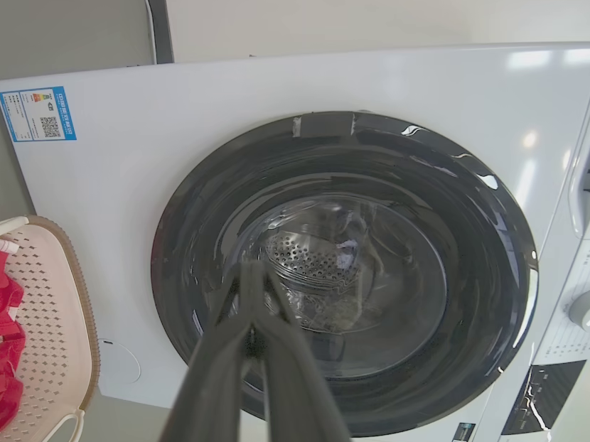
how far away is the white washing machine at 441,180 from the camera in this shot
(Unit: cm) about 38.6 cm
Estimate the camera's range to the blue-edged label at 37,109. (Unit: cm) about 43.4 cm
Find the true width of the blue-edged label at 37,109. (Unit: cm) about 6.2 cm
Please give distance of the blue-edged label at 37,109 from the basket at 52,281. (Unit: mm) about 221 mm
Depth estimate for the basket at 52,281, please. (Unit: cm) about 45.1 cm
